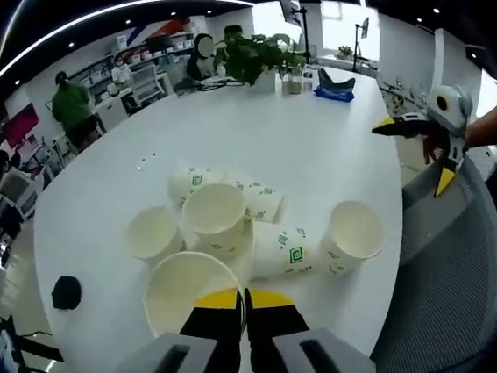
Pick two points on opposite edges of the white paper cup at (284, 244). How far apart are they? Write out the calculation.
Actual span ~ 5.5 cm
Edges: (283, 274), (285, 225)
Apparent span = sqrt((285 - 283)**2 + (274 - 225)**2) = 49 px
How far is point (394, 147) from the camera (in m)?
0.379
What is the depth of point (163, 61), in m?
2.868
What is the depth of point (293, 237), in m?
0.194
